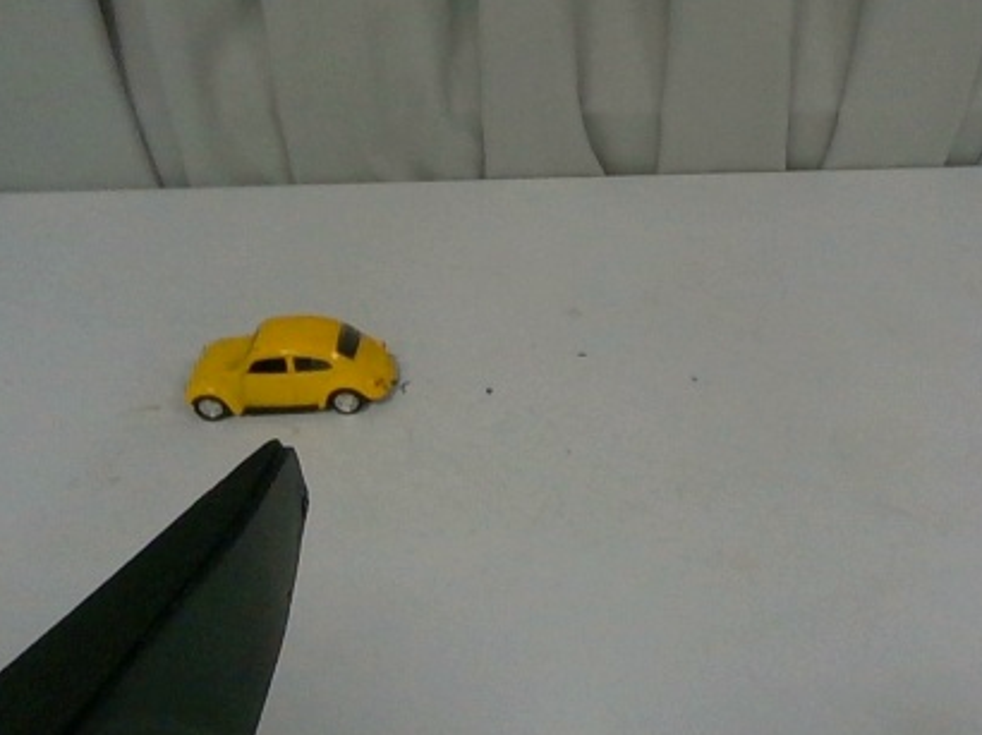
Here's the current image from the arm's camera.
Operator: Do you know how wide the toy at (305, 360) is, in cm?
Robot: Roughly 4.4 cm.
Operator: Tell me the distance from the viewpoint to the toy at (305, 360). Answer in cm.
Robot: About 44.4 cm from the camera.
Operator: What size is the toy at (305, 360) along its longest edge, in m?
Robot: Roughly 0.095 m.
